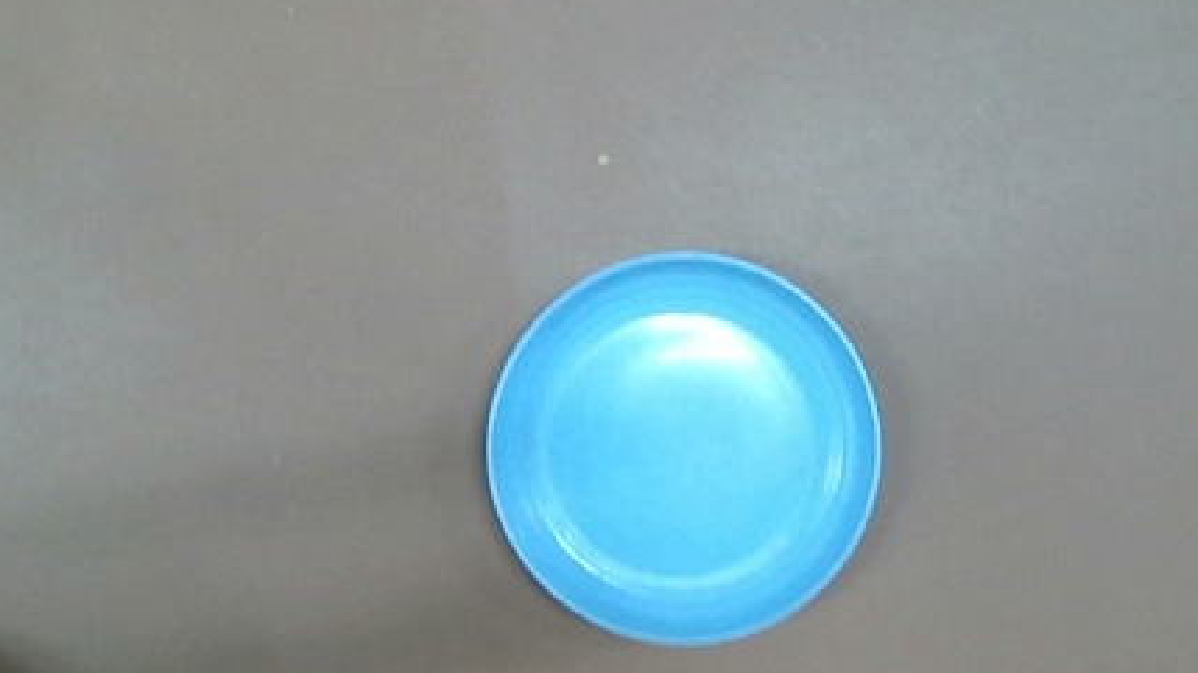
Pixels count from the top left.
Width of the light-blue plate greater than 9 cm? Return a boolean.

true

